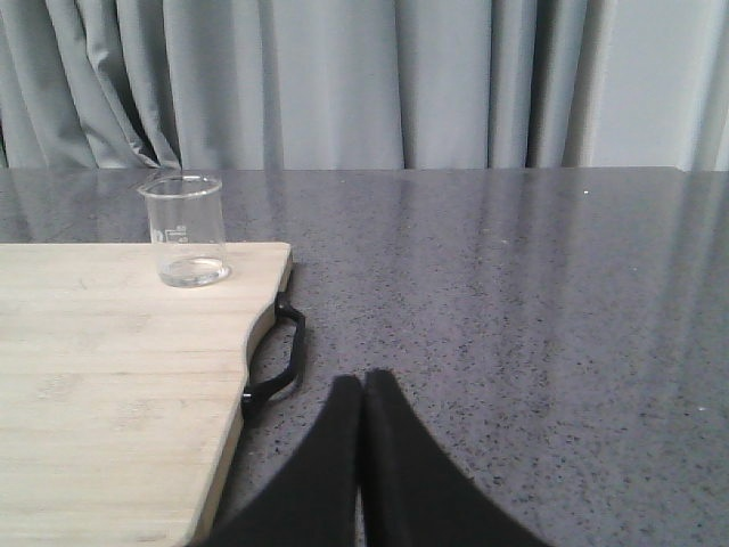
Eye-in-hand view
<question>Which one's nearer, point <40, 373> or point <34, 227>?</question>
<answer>Should be point <40, 373>.</answer>
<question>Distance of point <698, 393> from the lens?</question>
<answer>Roughly 27.6 centimetres from the viewpoint.</answer>
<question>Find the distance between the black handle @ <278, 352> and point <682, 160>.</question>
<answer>approx 63.2 centimetres</answer>
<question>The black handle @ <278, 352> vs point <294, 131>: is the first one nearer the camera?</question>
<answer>yes</answer>
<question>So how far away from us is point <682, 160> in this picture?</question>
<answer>I'd say 71.8 centimetres.</answer>
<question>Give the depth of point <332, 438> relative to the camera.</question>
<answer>Roughly 8.7 centimetres.</answer>
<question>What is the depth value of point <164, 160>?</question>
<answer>About 73.5 centimetres.</answer>
